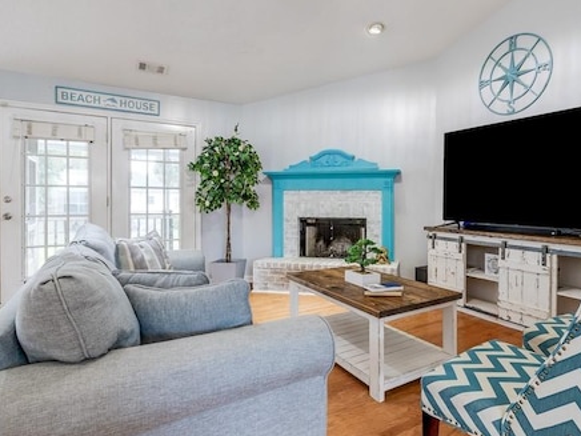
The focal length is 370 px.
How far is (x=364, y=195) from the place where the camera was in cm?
448

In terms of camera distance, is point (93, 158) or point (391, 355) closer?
point (391, 355)

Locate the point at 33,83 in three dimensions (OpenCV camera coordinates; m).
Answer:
(-2.62, -1.41, 4.21)

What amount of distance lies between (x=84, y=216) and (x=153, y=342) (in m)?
3.73

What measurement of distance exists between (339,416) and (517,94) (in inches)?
122

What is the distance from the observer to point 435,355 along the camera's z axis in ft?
7.38

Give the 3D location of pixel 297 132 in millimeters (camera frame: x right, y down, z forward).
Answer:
(128, -1148, 4905)

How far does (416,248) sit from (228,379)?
3.63 m

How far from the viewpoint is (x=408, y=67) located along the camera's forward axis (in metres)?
4.21

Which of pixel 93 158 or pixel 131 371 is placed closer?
pixel 131 371

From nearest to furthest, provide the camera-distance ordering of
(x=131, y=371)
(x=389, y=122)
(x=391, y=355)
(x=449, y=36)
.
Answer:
(x=131, y=371) < (x=391, y=355) < (x=449, y=36) < (x=389, y=122)

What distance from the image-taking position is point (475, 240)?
3.23 m

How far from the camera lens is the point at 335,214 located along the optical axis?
4.64 metres

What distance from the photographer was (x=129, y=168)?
468 cm

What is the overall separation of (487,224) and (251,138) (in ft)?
10.7

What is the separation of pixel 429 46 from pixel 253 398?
155 inches

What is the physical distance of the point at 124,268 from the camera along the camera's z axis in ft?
8.63

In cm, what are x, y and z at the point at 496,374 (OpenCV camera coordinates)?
(73, 55, 122)

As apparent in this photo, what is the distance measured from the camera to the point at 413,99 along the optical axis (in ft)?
13.7

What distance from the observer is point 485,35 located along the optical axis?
11.2 ft

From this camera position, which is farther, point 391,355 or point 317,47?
point 317,47

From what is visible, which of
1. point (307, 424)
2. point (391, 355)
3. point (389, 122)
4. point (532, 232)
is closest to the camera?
point (307, 424)

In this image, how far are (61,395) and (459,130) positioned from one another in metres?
3.79
